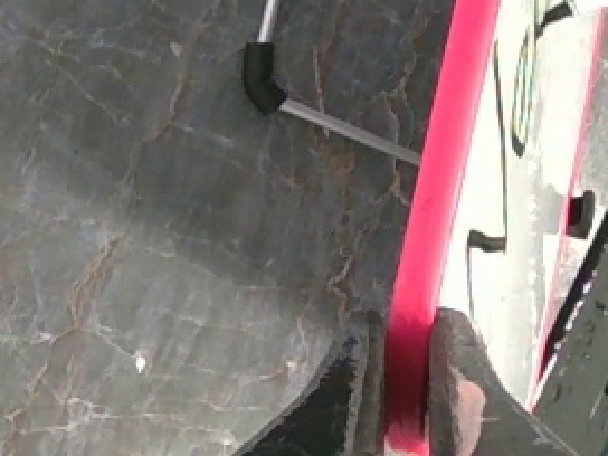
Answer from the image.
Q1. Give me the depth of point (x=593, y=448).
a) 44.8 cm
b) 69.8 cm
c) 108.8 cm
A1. a

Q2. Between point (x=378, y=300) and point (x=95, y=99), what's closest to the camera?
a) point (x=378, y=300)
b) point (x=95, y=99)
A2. b

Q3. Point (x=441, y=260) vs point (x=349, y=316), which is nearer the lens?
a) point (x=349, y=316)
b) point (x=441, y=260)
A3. b

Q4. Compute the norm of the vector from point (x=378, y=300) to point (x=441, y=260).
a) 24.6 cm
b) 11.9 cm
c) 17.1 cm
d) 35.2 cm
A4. a

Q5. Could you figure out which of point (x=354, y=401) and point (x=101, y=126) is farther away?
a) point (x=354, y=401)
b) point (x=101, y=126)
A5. b

